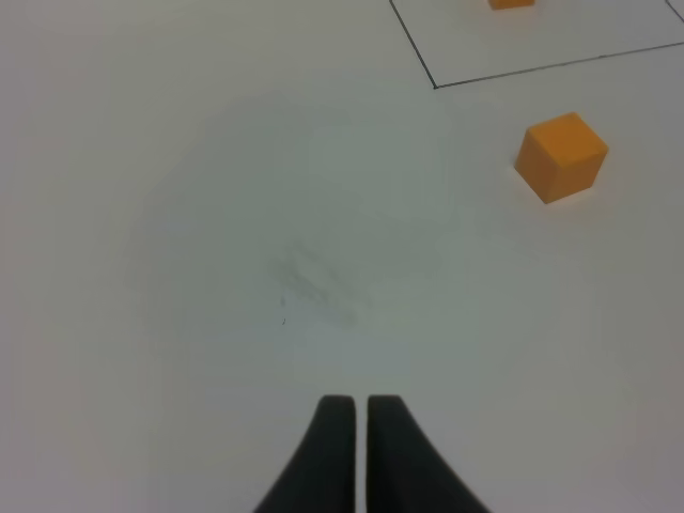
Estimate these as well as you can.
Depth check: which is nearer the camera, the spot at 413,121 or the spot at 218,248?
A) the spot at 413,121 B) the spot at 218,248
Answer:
B
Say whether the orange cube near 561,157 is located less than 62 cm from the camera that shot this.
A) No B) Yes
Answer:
B
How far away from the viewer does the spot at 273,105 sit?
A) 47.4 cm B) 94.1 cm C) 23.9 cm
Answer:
A
